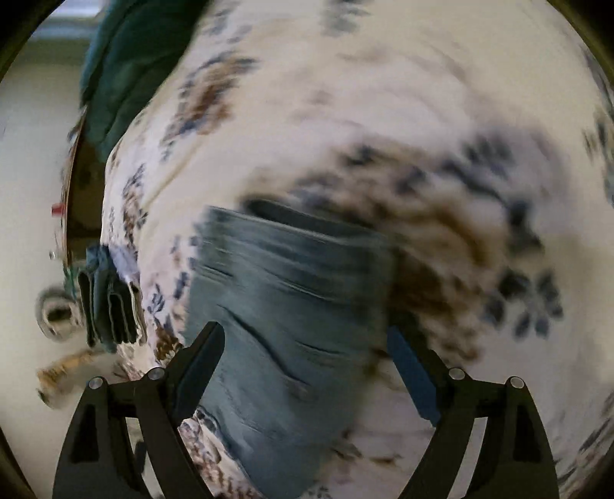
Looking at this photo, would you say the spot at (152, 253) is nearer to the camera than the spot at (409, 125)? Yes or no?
no
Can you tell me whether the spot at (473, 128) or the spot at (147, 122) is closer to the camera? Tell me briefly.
The closer one is the spot at (473, 128).
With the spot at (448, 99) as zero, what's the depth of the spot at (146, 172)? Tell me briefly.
11.9 inches farther.
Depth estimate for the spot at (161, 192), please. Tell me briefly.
Approximately 15.2 inches.
